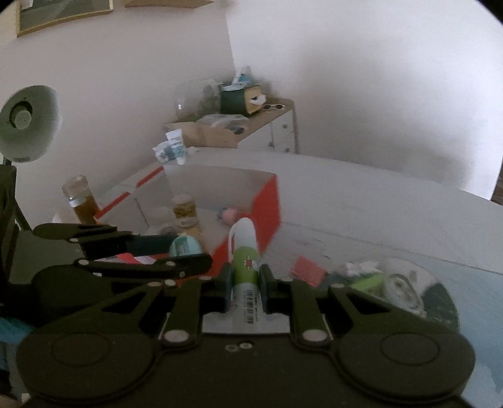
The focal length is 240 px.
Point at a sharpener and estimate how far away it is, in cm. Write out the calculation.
Location: (185, 246)
Edges: (169, 247), (199, 243)
Span in the image = √((199 - 169)² + (247 - 243)²) = 30 px
True span ≈ 2.7 cm
Distance from the camera = focal length · true span / span in the image = 240 · 2.7 / 30 = 21.6 cm
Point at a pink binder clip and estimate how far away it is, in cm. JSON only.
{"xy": [308, 270], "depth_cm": 32.9}
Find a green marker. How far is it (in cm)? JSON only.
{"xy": [245, 266], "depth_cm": 13.6}
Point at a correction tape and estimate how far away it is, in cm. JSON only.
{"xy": [404, 292], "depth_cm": 26.3}
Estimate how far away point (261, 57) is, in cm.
109.6
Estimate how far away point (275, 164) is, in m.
0.659
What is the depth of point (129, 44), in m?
0.645
